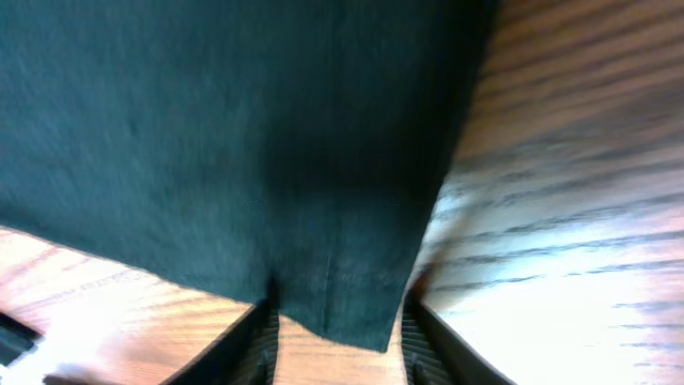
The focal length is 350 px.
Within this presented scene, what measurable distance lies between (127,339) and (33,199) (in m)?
0.13

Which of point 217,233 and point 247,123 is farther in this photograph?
point 217,233

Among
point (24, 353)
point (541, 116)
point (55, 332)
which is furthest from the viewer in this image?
point (24, 353)

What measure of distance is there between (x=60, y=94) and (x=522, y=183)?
97 mm

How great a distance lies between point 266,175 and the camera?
74mm

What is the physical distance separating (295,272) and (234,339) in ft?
0.09

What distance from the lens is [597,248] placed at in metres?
0.07

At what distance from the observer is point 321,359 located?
0.458ft

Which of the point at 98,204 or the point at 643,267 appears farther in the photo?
the point at 98,204

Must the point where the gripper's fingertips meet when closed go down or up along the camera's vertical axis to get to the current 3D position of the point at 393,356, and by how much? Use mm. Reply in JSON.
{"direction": "down", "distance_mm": 23}

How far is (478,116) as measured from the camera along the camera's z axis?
0.180ft

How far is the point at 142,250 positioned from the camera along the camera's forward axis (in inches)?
4.26

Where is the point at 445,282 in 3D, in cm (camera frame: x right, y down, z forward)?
(2.6, 2.3, 8.6)

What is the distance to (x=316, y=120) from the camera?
6.2 centimetres

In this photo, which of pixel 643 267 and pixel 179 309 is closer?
pixel 643 267

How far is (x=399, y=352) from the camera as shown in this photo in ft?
0.39

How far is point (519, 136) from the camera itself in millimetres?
56

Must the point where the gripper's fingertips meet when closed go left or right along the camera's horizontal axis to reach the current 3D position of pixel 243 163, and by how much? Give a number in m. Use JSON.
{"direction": "left", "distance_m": 0.020}

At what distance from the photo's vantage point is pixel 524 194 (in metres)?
0.06

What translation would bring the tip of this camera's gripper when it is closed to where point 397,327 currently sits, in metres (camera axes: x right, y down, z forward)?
(0.018, 0.007, 0.011)

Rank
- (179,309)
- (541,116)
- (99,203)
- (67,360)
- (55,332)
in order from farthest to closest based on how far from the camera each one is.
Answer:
(67,360) → (55,332) → (179,309) → (99,203) → (541,116)

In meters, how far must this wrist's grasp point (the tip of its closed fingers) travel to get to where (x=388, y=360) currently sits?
0.04

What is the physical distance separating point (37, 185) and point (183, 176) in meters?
0.06

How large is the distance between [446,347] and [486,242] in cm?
2.3

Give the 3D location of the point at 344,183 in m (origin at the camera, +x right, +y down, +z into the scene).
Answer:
(0.001, -0.002, 0.070)

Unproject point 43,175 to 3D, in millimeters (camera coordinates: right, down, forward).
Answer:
(-83, -4, 97)
